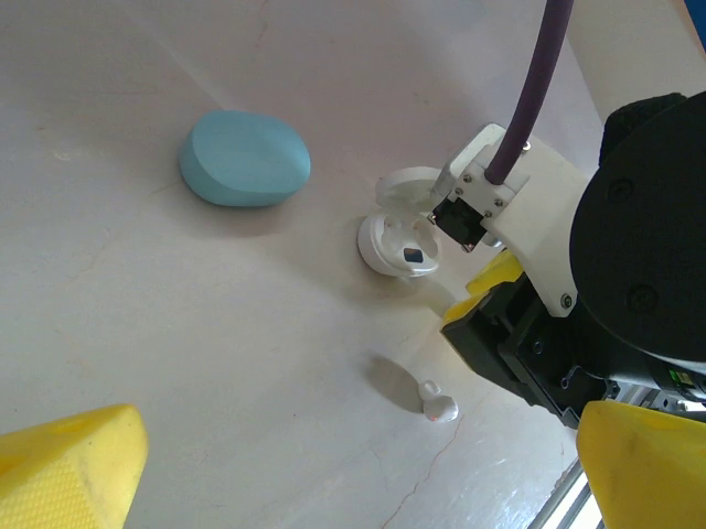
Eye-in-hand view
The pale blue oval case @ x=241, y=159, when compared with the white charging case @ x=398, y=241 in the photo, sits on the left.
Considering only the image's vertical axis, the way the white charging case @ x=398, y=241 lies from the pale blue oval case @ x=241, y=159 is down.
